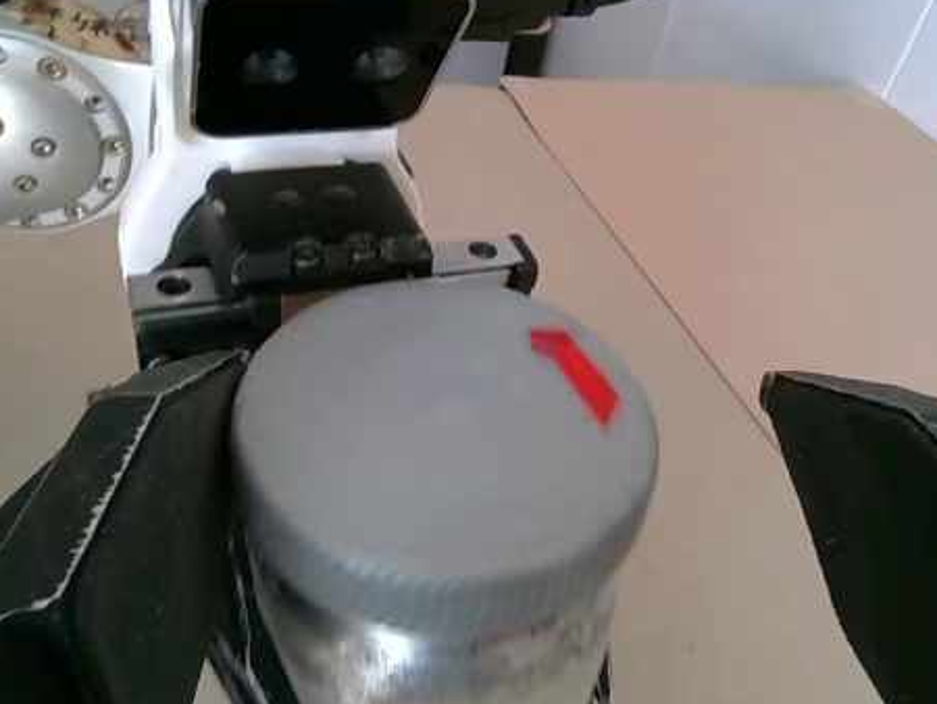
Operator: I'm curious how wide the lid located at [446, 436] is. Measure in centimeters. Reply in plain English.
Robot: The breadth of the lid located at [446, 436] is about 4.6 centimeters.
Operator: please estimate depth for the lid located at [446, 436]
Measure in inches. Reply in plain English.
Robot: Seen from the camera, the lid located at [446, 436] lies at a depth of 3.5 inches.
